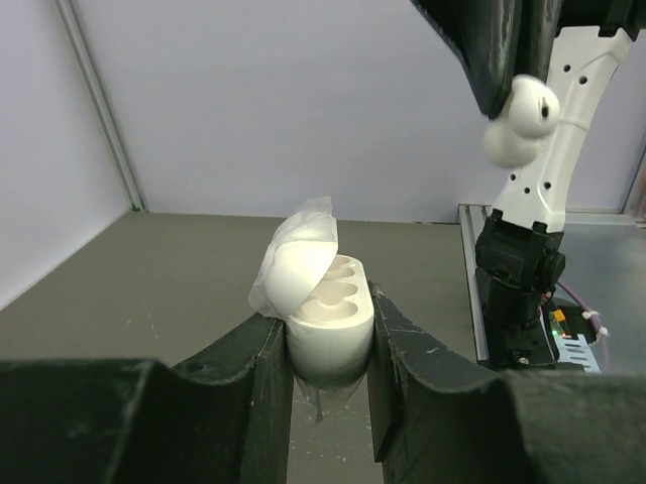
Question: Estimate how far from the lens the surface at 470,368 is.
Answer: That's 73 millimeters.

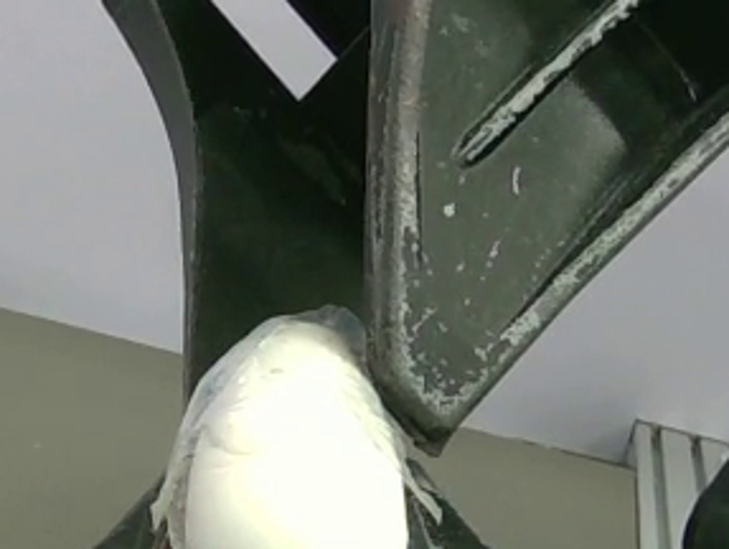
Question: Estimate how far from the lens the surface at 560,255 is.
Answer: That's 139 millimeters.

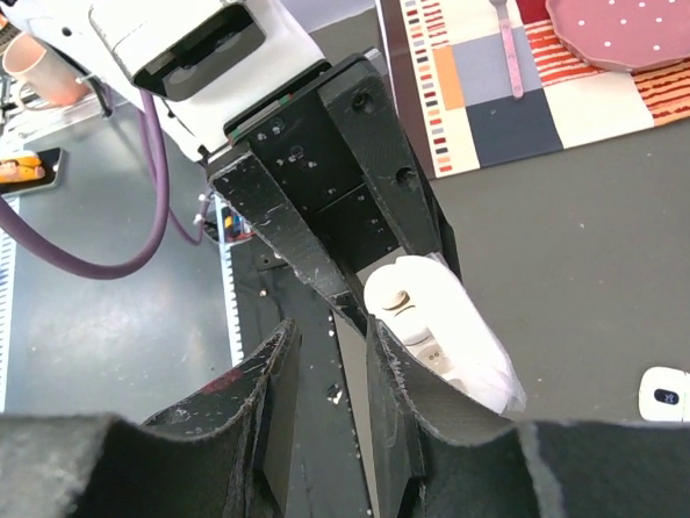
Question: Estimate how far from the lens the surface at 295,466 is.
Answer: That's 475 millimeters.

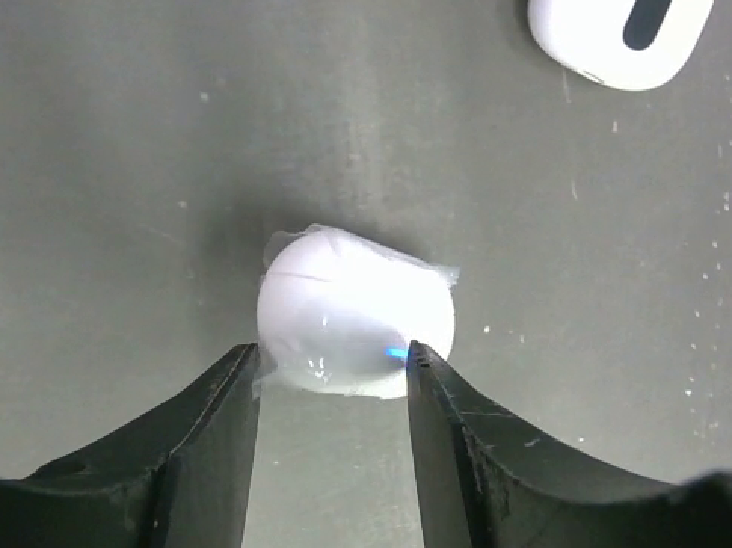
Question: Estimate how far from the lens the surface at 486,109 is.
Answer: That's 179 millimeters.

